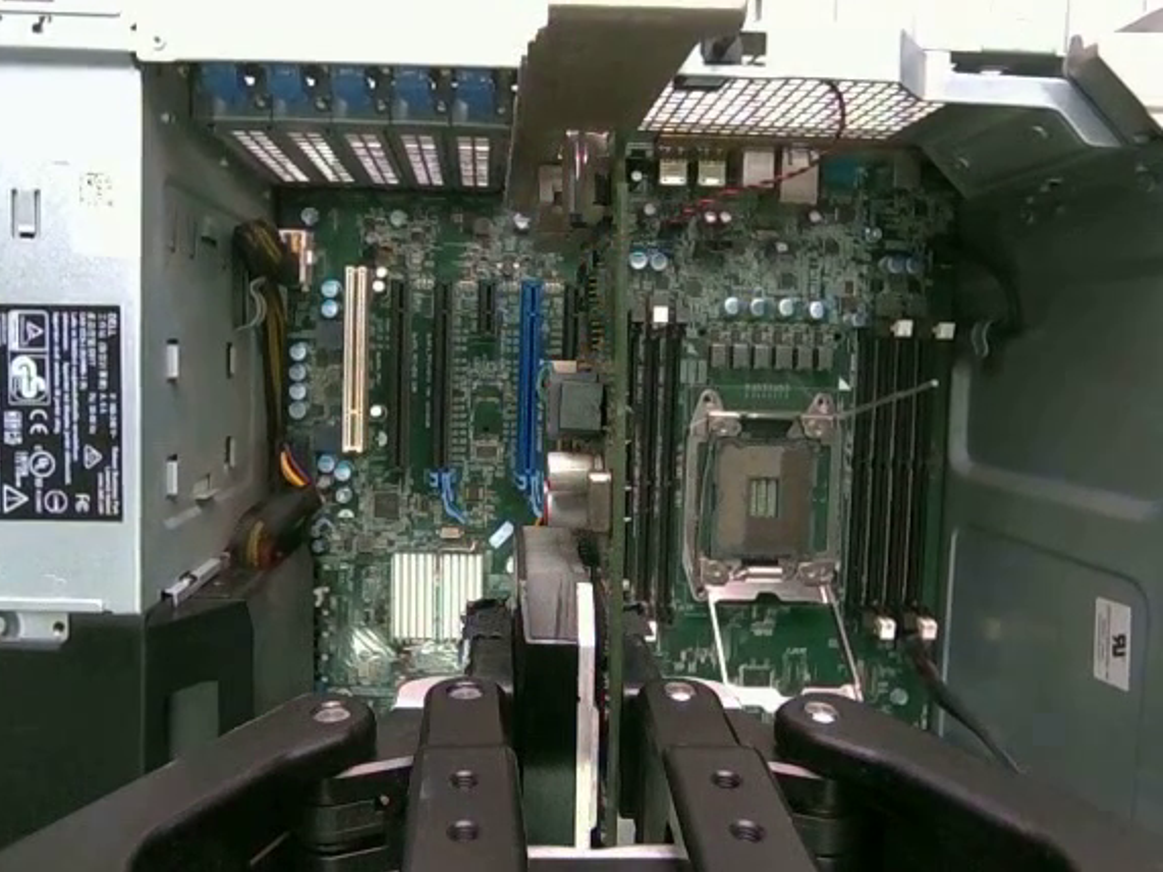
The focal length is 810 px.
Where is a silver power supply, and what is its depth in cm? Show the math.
Pixel: (33, 408)
Opposite edges: (85, 51), (85, 610)
Size in the image = 610 - 51 = 559 px
Real size: about 16.5 cm
Distance from the camera = focal length * real size / size in the image = 810 * 16.5 / 559 = 23.9 cm
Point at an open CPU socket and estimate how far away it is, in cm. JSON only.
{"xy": [756, 500], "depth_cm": 38.9}
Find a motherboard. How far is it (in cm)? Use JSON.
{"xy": [451, 408], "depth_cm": 38.4}
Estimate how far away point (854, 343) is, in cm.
38.8
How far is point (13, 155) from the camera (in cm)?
23.2
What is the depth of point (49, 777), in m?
0.24
